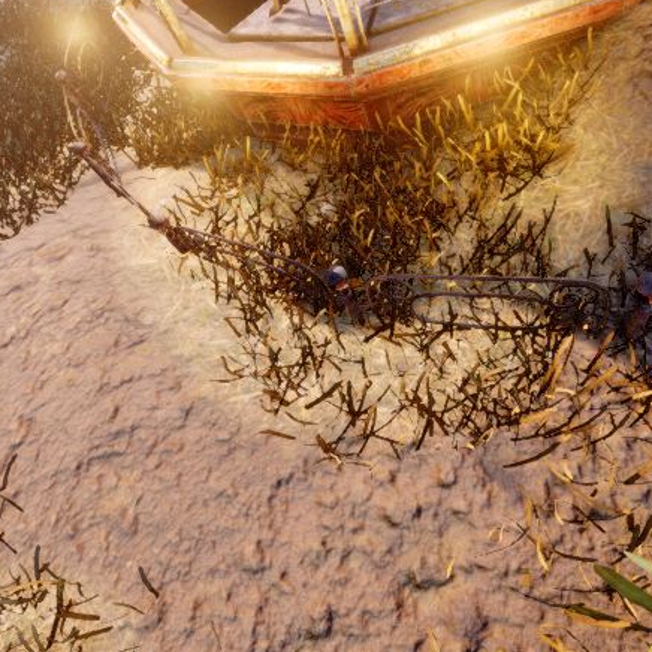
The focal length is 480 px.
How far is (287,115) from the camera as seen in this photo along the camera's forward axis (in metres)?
5.28

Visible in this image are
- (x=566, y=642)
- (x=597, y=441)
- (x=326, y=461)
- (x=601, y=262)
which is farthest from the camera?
(x=601, y=262)

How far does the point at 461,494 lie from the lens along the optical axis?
2812mm

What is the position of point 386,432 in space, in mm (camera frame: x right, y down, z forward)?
(424, 731, 3208)

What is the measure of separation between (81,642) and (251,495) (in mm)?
1166

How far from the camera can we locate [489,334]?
3.55 m

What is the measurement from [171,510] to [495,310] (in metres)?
2.69

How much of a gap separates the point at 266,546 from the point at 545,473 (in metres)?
1.74

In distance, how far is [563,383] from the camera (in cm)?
292

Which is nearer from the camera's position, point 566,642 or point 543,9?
point 566,642

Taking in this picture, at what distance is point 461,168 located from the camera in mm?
4472

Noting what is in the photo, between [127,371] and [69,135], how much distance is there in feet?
18.8

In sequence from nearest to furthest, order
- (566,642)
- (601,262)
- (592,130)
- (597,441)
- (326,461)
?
1. (566,642)
2. (597,441)
3. (326,461)
4. (601,262)
5. (592,130)

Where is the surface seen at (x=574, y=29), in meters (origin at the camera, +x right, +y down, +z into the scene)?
(1.99, -2.36, 3.71)

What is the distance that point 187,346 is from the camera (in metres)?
3.98

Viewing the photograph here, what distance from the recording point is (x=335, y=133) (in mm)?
5218

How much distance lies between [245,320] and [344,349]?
0.90 meters

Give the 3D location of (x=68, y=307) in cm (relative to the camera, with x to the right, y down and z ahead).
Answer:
(-227, -16, 450)

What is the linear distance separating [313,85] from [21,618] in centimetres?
427

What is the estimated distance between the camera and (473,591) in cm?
249

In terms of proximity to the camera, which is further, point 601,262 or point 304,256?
point 304,256

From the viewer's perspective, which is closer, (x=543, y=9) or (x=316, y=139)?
(x=543, y=9)

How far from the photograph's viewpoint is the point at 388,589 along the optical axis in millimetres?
2563
